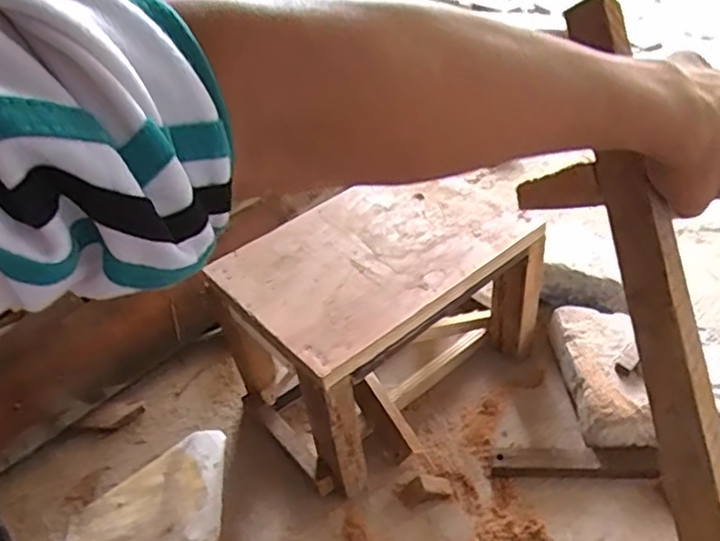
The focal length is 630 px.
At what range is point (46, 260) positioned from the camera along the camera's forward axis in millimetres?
173

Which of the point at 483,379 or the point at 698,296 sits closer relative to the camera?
the point at 483,379

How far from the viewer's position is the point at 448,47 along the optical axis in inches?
9.55

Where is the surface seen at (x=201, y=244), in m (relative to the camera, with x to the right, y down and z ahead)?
(-0.050, -0.008, 0.205)

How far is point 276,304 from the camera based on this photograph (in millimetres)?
651

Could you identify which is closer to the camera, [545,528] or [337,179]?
[337,179]

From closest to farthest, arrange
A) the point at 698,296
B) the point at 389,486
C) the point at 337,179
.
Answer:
the point at 337,179
the point at 389,486
the point at 698,296

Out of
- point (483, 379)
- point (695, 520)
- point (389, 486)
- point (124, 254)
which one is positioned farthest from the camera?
point (483, 379)

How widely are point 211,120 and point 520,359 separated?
2.341 ft

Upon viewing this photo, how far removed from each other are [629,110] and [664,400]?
7.08 inches

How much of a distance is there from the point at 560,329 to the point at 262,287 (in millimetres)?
387

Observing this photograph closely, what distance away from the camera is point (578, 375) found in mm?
743

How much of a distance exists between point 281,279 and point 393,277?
12.1 centimetres

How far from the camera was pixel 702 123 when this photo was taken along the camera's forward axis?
1.080ft

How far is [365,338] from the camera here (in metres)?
0.60

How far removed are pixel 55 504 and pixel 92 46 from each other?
708mm

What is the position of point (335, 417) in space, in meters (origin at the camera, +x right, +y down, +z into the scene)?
(-0.024, 0.146, 0.611)

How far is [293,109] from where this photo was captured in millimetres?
222

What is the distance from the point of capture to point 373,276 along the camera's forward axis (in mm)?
678

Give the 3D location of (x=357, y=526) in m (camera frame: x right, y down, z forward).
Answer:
(-0.002, 0.286, 0.677)

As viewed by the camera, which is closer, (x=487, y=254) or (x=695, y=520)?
(x=695, y=520)

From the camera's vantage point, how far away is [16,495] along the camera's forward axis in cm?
73.9

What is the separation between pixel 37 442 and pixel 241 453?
25.2 centimetres
